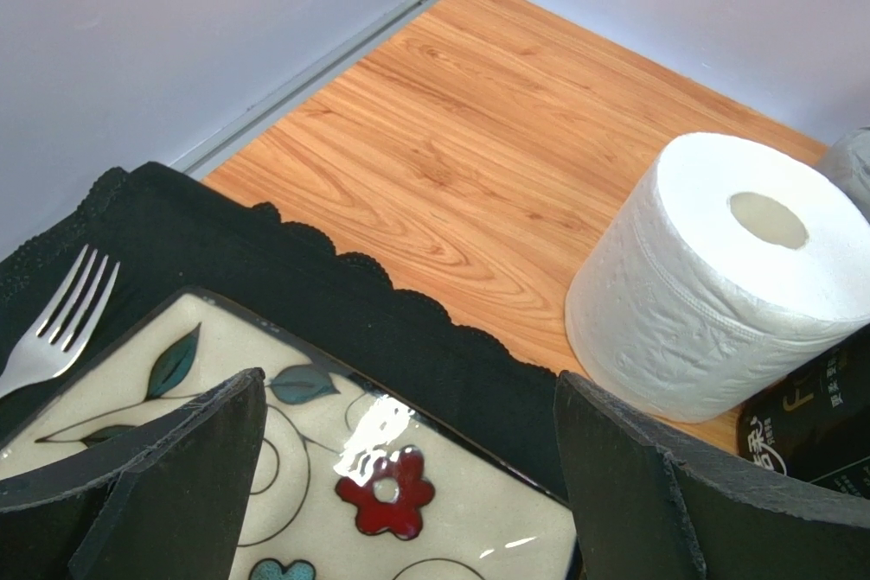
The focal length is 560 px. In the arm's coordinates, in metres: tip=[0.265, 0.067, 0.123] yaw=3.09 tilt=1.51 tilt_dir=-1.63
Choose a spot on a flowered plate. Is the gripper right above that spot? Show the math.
Flowered plate: pixel (402, 532)
Going straight down, the gripper lands at: (364, 504)
Offset right in the image ≈ 0.017 m
Offset up in the image ≈ -0.010 m
Image right, in the arm's axes = (cos(yaw), sin(yaw)) = (cos(3.09), sin(3.09)) = (-0.999, 0.052)
Image up, in the arm's axes = (-sin(yaw), cos(yaw)) = (-0.052, -0.999)
Move = offset right * image right + offset up * image up = 0.017 * (-0.999, 0.052) + (-0.010) * (-0.052, -0.999) = (-0.016, 0.011) m
Goal = tip + move = (0.265, 0.067) + (-0.016, 0.011) = (0.249, 0.078) m
Distance to move = sqrt((-0.016)^2 + 0.011^2) = 0.019 m
Lined up (within 0.02 m)? 0.019 < 0.02, so yes
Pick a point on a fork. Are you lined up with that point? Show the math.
Fork: pixel (45, 353)
Going straight down, the gripper lands at: (364, 504)
Offset right in the image ≈ -0.144 m
Offset up in the image ≈ 0.058 m
Image right, in the arm's axes = (cos(yaw), sin(yaw)) = (cos(3.09), sin(3.09)) = (-0.999, 0.052)
Image up, in the arm's axes = (-sin(yaw), cos(yaw)) = (-0.052, -0.999)
Move = offset right * image right + offset up * image up = -0.144 * (-0.999, 0.052) + 0.058 * (-0.052, -0.999) = (0.141, -0.065) m
Goal = tip + move = (0.265, 0.067) + (0.141, -0.065) = (0.406, 0.002) m
Distance to move = sqrt(0.141^2 + (-0.065)^2) = 0.155 m
Lined up (within 0.02 m)? 0.155 >= 0.02, so no
